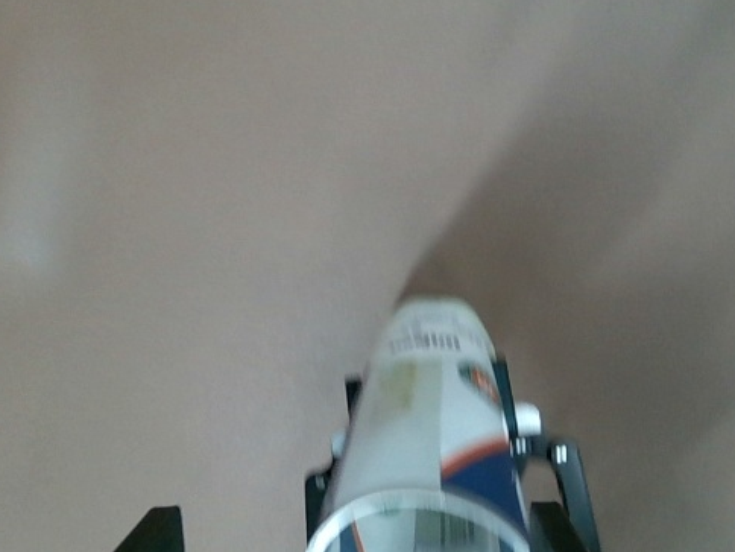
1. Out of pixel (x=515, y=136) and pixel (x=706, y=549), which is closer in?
Pixel (x=515, y=136)
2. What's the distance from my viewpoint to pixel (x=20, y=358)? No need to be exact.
18 in
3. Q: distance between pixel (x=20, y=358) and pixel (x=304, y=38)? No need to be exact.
13 in
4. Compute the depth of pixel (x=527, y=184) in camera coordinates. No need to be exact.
13 in
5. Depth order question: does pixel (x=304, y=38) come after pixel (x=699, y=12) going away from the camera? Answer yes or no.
Yes
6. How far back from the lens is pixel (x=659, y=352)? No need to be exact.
14 in
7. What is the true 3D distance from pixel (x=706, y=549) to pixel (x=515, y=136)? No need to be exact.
12 in
